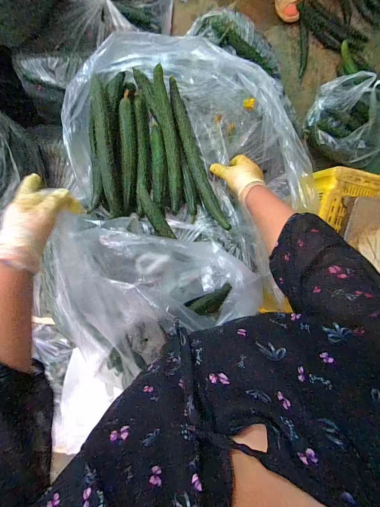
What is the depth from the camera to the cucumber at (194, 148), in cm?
55.9
